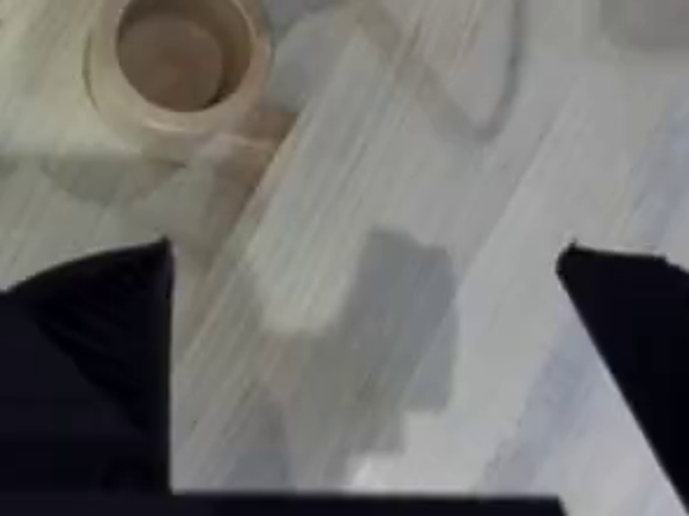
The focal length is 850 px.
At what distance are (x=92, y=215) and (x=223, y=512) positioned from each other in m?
0.21

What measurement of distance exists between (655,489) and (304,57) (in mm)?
227

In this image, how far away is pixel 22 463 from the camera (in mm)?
136

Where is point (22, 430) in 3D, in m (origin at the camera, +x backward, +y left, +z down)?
(-0.142, 0.055, 0.030)

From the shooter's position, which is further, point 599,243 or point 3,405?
point 599,243

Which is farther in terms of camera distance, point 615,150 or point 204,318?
point 615,150

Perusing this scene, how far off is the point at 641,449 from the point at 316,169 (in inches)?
6.96

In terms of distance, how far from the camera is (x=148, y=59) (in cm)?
31.0

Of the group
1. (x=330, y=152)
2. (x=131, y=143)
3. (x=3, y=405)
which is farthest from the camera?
(x=330, y=152)

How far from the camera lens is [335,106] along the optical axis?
0.34 meters

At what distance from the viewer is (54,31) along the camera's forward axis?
12.08 inches

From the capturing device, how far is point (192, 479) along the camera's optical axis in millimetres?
326

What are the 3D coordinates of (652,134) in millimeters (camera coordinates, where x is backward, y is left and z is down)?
(-383, -125, -52)

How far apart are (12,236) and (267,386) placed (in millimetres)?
114

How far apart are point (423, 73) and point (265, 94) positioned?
0.07m

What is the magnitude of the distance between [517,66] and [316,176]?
0.10m

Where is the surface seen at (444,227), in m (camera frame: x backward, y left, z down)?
(-0.356, -0.039, -0.013)

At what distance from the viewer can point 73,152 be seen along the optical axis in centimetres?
31.0

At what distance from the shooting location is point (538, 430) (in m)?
0.37

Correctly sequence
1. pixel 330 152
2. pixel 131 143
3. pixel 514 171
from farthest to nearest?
pixel 514 171 → pixel 330 152 → pixel 131 143

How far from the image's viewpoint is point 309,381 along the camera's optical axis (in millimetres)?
339

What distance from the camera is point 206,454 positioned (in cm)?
32.7

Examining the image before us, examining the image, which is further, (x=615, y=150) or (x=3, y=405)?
(x=615, y=150)
